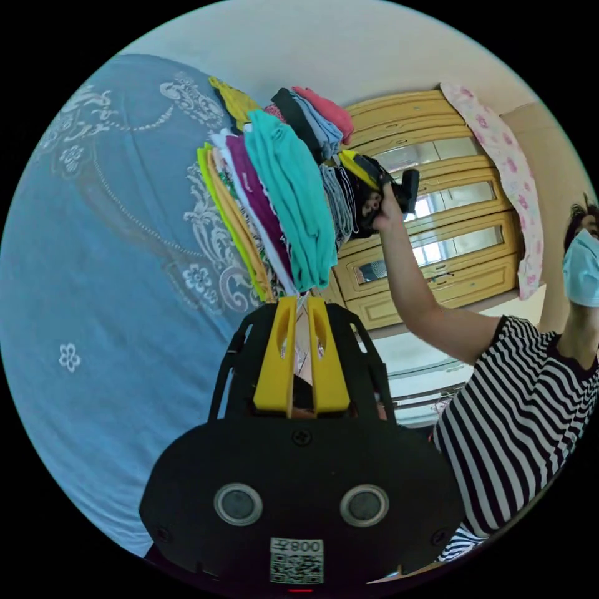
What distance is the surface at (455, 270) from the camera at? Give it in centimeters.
About 121.1 centimeters.
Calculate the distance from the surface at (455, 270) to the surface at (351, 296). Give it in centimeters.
I'd say 109.3 centimeters.
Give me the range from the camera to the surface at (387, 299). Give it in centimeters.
The depth is 172.2 centimeters.
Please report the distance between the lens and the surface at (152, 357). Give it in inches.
Roughly 6.5 inches.
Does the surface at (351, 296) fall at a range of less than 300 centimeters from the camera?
Yes.
